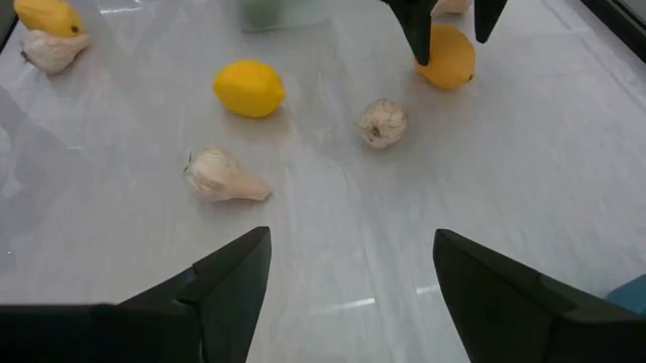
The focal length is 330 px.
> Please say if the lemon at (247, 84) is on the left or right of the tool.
left
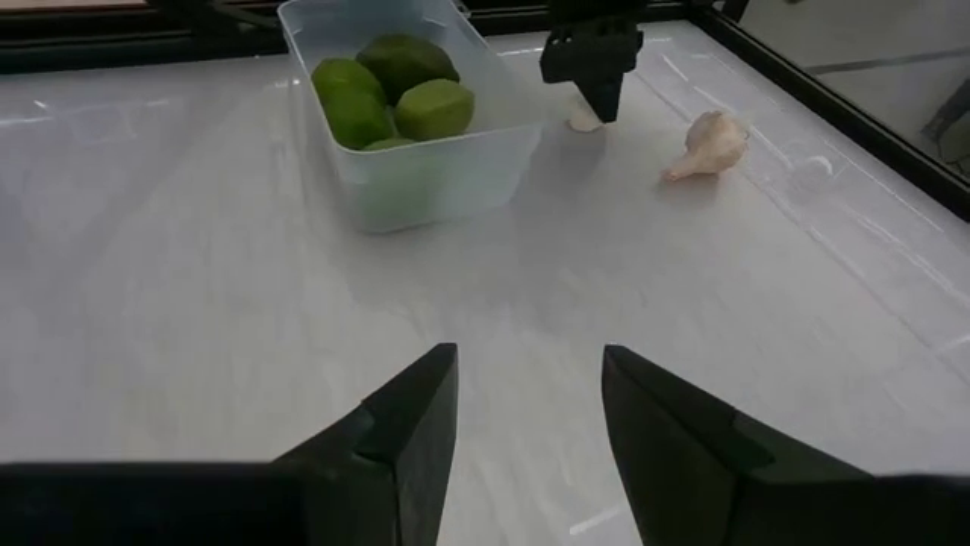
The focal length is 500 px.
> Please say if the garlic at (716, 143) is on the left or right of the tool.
right
